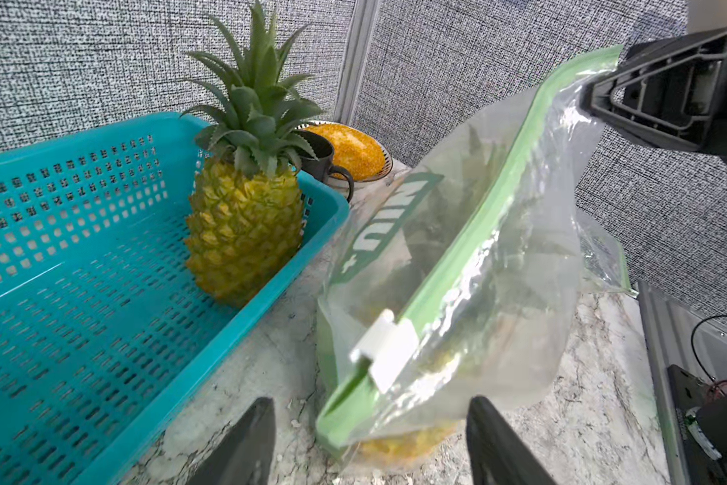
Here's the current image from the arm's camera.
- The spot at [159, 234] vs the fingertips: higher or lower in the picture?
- higher
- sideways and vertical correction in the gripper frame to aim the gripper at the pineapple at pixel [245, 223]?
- 10.2 centimetres left; 3.8 centimetres down
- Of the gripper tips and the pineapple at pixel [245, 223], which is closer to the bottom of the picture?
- the gripper tips
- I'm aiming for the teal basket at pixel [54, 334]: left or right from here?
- left
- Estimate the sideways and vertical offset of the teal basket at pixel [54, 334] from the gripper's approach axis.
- 26.4 centimetres left; 11.6 centimetres down
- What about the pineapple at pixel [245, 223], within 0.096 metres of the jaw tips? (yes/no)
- no
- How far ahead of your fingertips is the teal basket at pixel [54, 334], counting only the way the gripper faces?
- 14.7 centimetres
